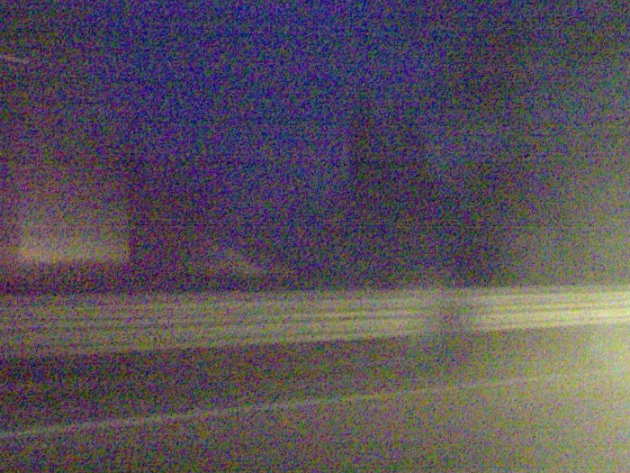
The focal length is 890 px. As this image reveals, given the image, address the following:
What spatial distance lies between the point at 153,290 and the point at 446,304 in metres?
4.77

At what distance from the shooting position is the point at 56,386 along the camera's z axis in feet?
39.0

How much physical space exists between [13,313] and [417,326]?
5.84 meters

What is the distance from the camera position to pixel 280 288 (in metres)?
13.5

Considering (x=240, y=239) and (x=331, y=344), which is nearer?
(x=331, y=344)

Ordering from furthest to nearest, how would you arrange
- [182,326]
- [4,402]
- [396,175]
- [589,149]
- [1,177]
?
[396,175], [589,149], [1,177], [182,326], [4,402]

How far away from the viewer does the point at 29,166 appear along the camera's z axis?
13894 mm

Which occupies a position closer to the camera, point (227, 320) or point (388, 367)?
point (227, 320)

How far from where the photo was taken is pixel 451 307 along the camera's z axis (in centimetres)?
1479

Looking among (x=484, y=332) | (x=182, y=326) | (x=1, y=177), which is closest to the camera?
(x=182, y=326)

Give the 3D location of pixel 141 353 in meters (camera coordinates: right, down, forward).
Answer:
(-2.40, 1.64, 13.78)

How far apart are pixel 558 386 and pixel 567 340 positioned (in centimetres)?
572

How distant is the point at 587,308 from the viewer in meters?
16.2

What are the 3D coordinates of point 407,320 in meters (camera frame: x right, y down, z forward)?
(1.50, 1.31, 14.47)

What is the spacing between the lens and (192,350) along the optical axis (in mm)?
12980

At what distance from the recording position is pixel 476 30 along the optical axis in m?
1.53

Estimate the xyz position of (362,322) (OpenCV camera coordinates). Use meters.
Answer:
(0.76, 1.29, 14.00)

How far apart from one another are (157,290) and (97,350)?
1.95 meters

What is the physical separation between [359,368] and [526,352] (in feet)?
10.5

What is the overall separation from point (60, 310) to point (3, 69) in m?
3.65

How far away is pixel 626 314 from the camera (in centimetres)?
1674

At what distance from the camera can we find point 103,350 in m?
12.4

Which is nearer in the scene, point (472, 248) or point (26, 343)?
point (26, 343)
